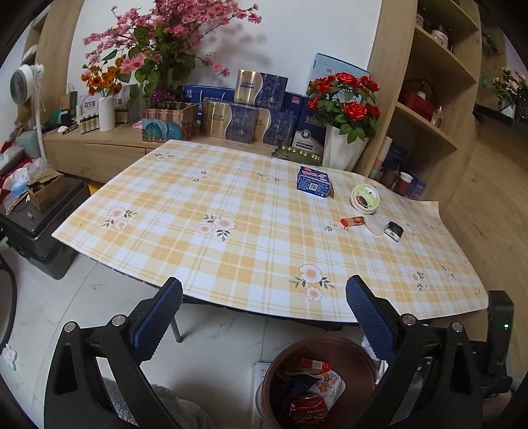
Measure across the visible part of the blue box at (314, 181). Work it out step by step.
Actual size ≈ 10.0 cm
Opposite edges: (296, 176), (332, 187)
Apparent size = sqrt((332 - 296)^2 + (187 - 176)^2) = 38 px
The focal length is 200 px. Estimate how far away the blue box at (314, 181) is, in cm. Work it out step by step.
Distance from the camera = focal length * actual size / apparent size = 200 * 10.0 / 38 = 52.6 cm
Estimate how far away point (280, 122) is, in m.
0.832
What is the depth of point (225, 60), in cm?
79.5
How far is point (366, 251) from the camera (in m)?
0.384
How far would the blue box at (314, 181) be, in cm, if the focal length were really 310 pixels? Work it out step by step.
Distance from the camera = focal length * actual size / apparent size = 310 * 10.0 / 38 = 81.6 cm
